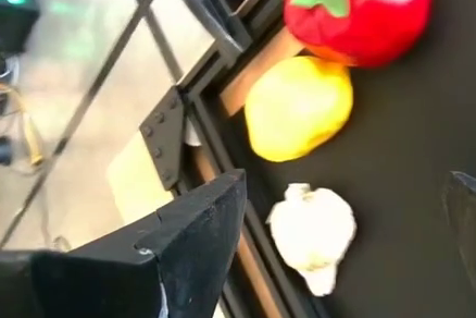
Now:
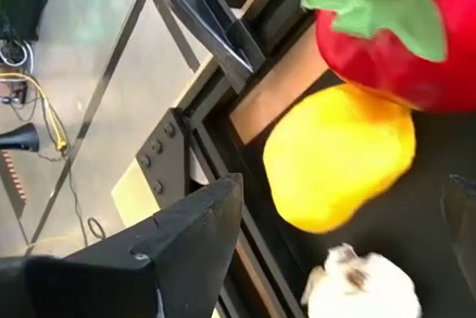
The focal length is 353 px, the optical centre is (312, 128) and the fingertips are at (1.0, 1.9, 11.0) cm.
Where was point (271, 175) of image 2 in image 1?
[249, 120]
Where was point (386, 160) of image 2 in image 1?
[332, 106]
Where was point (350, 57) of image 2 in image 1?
[304, 26]
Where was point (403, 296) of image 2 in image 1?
[343, 216]
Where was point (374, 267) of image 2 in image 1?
[322, 195]
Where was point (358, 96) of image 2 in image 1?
[313, 61]
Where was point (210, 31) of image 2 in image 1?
[213, 20]
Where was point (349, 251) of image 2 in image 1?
[305, 187]
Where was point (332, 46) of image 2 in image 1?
[293, 20]
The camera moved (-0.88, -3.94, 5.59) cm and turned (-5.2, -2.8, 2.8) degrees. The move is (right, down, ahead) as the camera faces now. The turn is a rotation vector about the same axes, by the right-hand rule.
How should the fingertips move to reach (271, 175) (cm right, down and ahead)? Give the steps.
In image 1: (249, 120)
Lens distortion: small
Without the rotation = (249, 120) rotated by (5.2, 2.8, -2.8) degrees = (265, 91)
Shift in y = 91 − 175 = -84 px
Pixels from centre = 91 − 128 = -37 px
Depth = (focal length × move down − pixels from centre × move ahead) / shift = (353 × (-3.94) − (-37) × 5.59) / (-84) = (-1390.82 − (-206.83)) / (-84) = -1183.99 / (-84) = 14.1 cm
Right of the camera = (x − centre x) × depth / focal length = (271 − 312) × 14.1 / 353 = -1.6 cm
Down from the camera = (y − centre y) × depth / focal length = (175 − 128) × 14.1 / 353 = 1.9 cm
Offset = (right, down, depth) − fingertips = (-1.6, 1.9, 14.1) − (1.0, 1.9, 11.0) = (-2.6, 0.0, 3.1) cm
Would closing now pinch that exact spot? no
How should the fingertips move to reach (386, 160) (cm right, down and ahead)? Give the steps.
In image 1: (332, 106)
Lens distortion: small
Without the rotation = (332, 106) rotated by (5.2, 2.8, -2.8) degrees = (348, 72)
Shift in y = 72 − 160 = -88 px
Pixels from centre = 72 − 128 = -56 px
Depth = (focal length × move down − pixels from centre × move ahead) / shift = (353 × (-3.94) − (-56) × 5.59) / (-88) = (-1390.82 − (-313.04)) / (-88) = -1077.78 / (-88) = 12.2 cm
Right of the camera = (x − centre x) × depth / focal length = (386 − 312) × 12.2 / 353 = 2.6 cm
Down from the camera = (y − centre y) × depth / focal length = (160 − 128) × 12.2 / 353 = 1.1 cm
Offset = (right, down, depth) − fingertips = (2.6, 1.1, 12.2) − (1.0, 1.9, 11.0) = (1.6, -0.8, 1.2) cm
Would closing now pinch that exact spot? no
